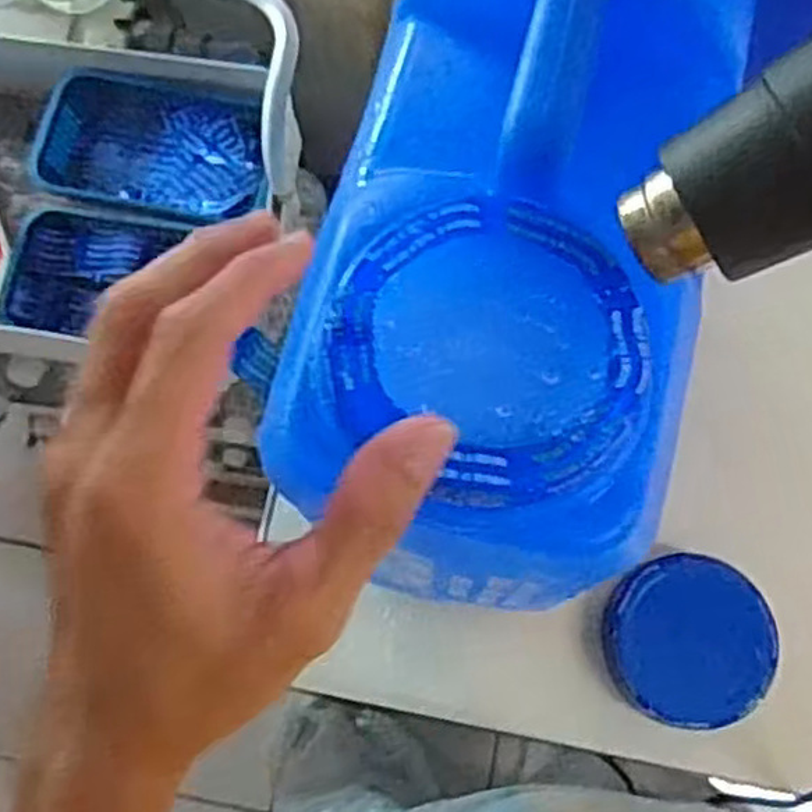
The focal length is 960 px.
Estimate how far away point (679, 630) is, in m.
0.680
